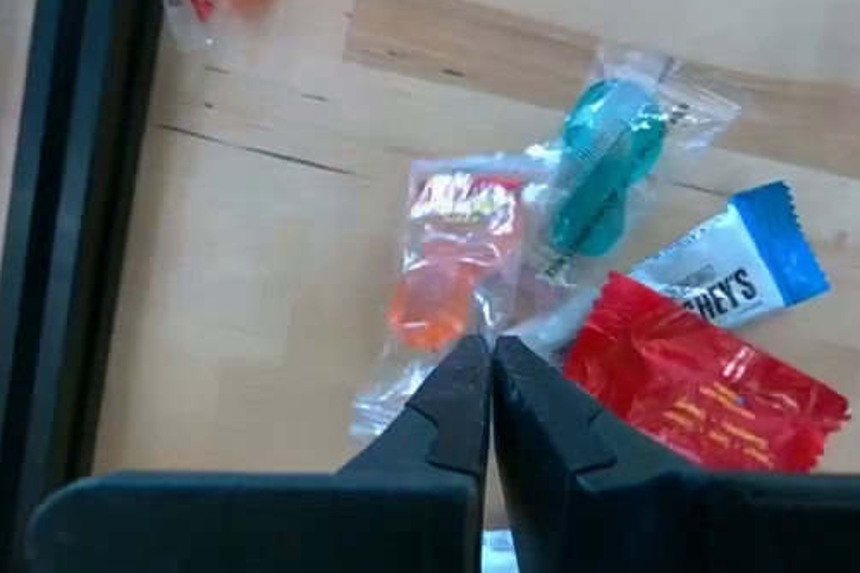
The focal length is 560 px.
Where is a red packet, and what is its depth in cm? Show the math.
Position in the image: (716, 398)
Endpoints: (584, 327), (819, 455)
Size in the image = sqrt((819 - 584)**2 + (455 - 327)**2) = 268 px
Actual size ~ 7.0 cm
Depth = focal length * actual size / size in the image = 560 * 7.0 / 268 = 14.6 cm
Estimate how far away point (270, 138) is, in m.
0.154
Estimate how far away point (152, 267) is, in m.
0.159
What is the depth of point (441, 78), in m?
0.150
